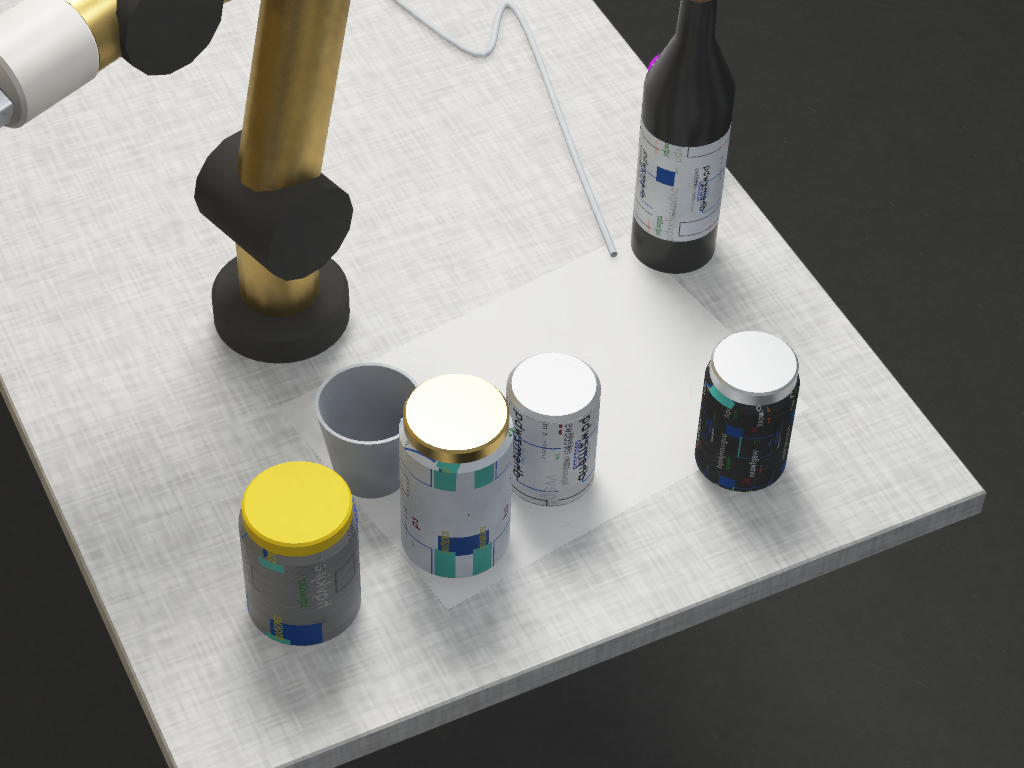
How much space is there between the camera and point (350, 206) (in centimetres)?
184.0

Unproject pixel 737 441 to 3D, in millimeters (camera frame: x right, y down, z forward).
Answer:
(178, 45, 1776)

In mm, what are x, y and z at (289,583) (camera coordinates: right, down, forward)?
(-163, 146, 1651)

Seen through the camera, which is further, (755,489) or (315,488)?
(755,489)

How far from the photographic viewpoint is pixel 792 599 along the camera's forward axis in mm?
2678

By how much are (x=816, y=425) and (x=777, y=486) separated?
3.01 inches

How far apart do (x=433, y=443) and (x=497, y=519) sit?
0.105 m

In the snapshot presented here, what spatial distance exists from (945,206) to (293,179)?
1556mm

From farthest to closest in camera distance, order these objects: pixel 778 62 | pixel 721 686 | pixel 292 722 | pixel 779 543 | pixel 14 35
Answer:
1. pixel 778 62
2. pixel 721 686
3. pixel 779 543
4. pixel 292 722
5. pixel 14 35

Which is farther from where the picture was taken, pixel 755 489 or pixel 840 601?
pixel 840 601

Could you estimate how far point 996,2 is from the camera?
11.304ft

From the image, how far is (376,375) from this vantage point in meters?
1.806

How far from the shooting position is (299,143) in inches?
69.81

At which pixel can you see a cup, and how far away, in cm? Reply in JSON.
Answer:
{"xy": [364, 417], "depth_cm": 183.3}

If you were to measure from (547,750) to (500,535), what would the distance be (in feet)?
2.753

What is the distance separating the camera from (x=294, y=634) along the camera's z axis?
169.9cm

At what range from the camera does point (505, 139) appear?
6.911 feet

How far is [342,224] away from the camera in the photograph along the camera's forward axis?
1.847 metres
